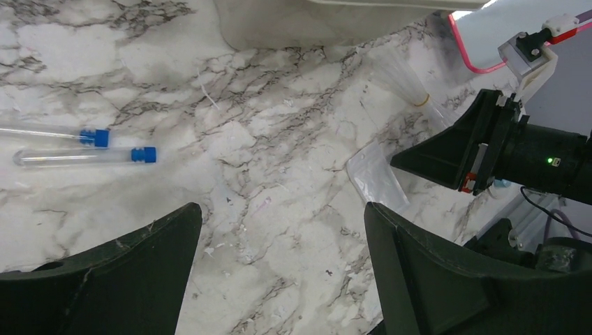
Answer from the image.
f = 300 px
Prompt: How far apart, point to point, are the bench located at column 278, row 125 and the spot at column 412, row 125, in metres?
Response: Approximately 0.199 metres.

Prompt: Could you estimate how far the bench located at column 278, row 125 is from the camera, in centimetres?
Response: Approximately 30.1 centimetres.

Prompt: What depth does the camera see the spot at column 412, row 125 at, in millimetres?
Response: Approximately 402 millimetres.

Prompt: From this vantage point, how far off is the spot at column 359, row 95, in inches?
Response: Approximately 14.0 inches.

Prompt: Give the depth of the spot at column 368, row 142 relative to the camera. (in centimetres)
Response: Approximately 36.0 centimetres.

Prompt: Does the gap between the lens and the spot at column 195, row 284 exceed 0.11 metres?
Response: Yep.

